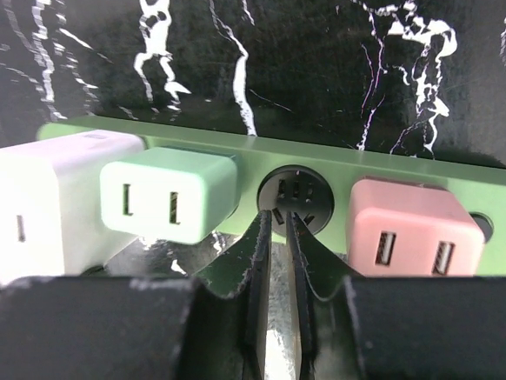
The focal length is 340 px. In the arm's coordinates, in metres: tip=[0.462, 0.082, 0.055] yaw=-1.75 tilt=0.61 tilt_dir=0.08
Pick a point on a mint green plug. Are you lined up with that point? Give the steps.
Mint green plug: at (163, 193)
Going straight down, the gripper lands at: (281, 211)
Error right in the picture: about -0.033 m
Error up in the picture: about 0.023 m
Picture right, in the arm's axes = (cos(yaw), sin(yaw)) = (cos(-1.75), sin(-1.75)) = (-0.178, -0.984)
Picture up, in the arm's axes = (-sin(yaw), cos(yaw)) = (0.984, -0.178)
Move = error right * picture right + error up * picture up = -0.033 * (-0.178, -0.984) + 0.023 * (0.984, -0.178) = (0.029, 0.028) m
Target = tip + move = (0.462, 0.082) + (0.029, 0.028) = (0.491, 0.110) m
Length of the move = sqrt(0.029^2 + 0.028^2) = 0.040 m
Lined up (within 0.02 m)? 0.040 >= 0.02, so no
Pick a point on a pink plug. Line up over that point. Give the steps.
Pink plug: at (406, 228)
Going straight down, the gripper lands at: (281, 211)
Error right in the picture: about 0.048 m
Error up in the picture: about 0.014 m (measured in the arm's xy plane; from this camera angle, the point appears below the landing spot)
Picture right, in the arm's axes = (cos(yaw), sin(yaw)) = (cos(-1.75), sin(-1.75)) = (-0.178, -0.984)
Picture up, in the arm's axes = (-sin(yaw), cos(yaw)) = (0.984, -0.178)
Move = error right * picture right + error up * picture up = 0.048 * (-0.178, -0.984) + 0.014 * (0.984, -0.178) = (0.005, -0.050) m
Target = tip + move = (0.462, 0.082) + (0.005, -0.050) = (0.467, 0.032) m
Length of the move = sqrt(0.005^2 + (-0.050)^2) = 0.050 m
Lined up already (within 0.02 m)? 0.050 >= 0.02, so no
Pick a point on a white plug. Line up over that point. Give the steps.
White plug: at (55, 234)
Going straight down, the gripper lands at: (281, 211)
Error right in the picture: about -0.070 m
Error up in the picture: about 0.009 m (measured in the arm's xy plane; from this camera angle, the point appears below the landing spot)
Picture right, in the arm's axes = (cos(yaw), sin(yaw)) = (cos(-1.75), sin(-1.75)) = (-0.178, -0.984)
Picture up, in the arm's axes = (-sin(yaw), cos(yaw)) = (0.984, -0.178)
Move = error right * picture right + error up * picture up = -0.070 * (-0.178, -0.984) + 0.009 * (0.984, -0.178) = (0.021, 0.067) m
Target = tip + move = (0.462, 0.082) + (0.021, 0.067) = (0.483, 0.149) m
Length of the move = sqrt(0.021^2 + 0.067^2) = 0.070 m
Lined up already (within 0.02 m)? 0.070 >= 0.02, so no
